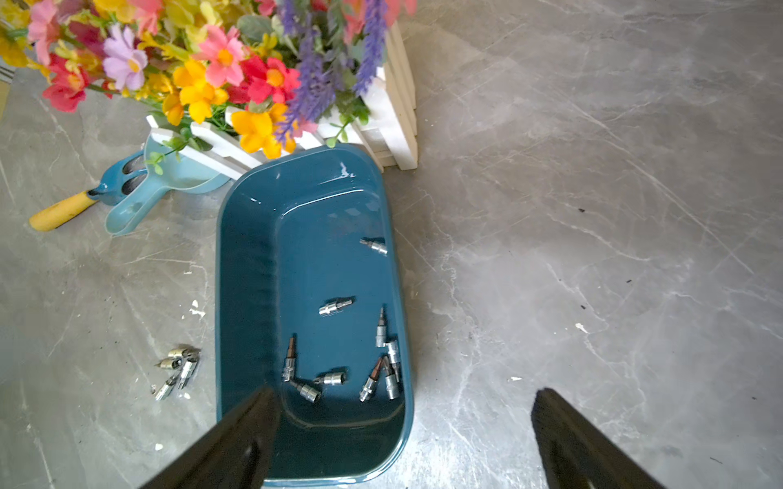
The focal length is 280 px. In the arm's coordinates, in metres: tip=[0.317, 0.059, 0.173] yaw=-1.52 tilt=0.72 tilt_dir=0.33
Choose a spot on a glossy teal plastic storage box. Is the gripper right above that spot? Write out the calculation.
Glossy teal plastic storage box: at (245, 296)
Where the gripper would land: (445, 346)
Gap right in the image ≈ -0.190 m
Gap up in the image ≈ 0.042 m
Image right, in the arm's axes = (cos(yaw), sin(yaw)) = (cos(-1.52), sin(-1.52)) = (0.051, -0.999)
Image up, in the arm's axes = (-sin(yaw), cos(yaw)) = (0.999, 0.051)
Move = gap right × image right + gap up × image up = -0.190 × (0.051, -0.999) + 0.042 × (0.999, 0.051) = (0.032, 0.192) m
Target = tip + move = (0.317, 0.059) + (0.032, 0.192) = (0.349, 0.251) m
Distance to move = √(0.032² + 0.192²) = 0.195 m
Lined up (within 0.02 m)? 0.195 ≥ 0.02, so no
